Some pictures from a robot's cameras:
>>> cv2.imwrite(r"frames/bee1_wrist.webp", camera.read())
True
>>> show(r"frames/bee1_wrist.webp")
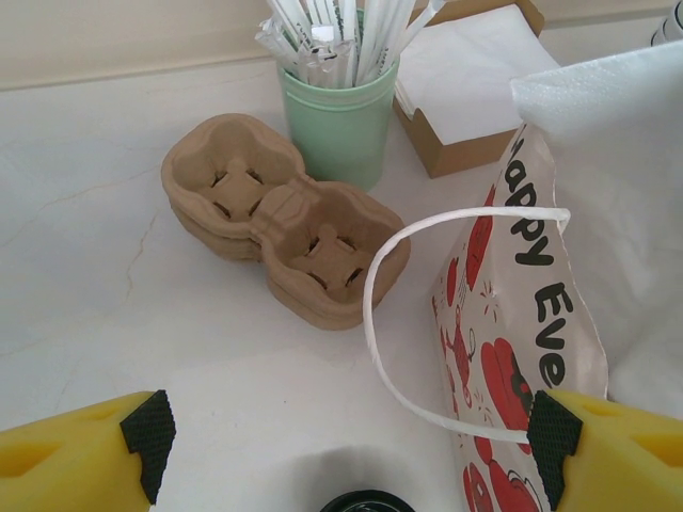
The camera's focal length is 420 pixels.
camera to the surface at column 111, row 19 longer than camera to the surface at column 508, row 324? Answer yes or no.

yes

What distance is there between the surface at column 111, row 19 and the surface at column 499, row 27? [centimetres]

~47.8 cm

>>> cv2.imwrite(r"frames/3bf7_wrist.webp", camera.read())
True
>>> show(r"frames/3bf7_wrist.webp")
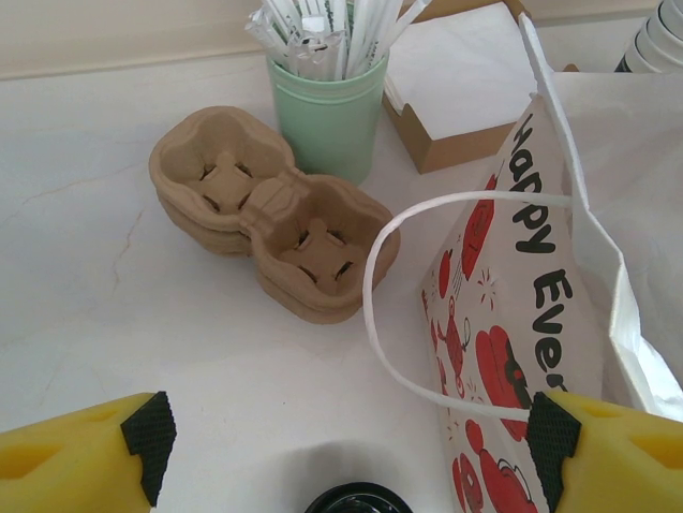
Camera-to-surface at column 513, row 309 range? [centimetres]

~19.0 cm

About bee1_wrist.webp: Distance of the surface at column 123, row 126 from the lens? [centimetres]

~50.9 cm

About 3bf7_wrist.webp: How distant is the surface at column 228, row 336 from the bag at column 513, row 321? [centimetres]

~27.8 cm

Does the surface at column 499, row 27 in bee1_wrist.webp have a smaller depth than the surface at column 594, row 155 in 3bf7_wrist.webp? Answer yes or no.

no

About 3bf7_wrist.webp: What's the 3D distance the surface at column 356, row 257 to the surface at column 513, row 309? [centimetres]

~19.7 cm

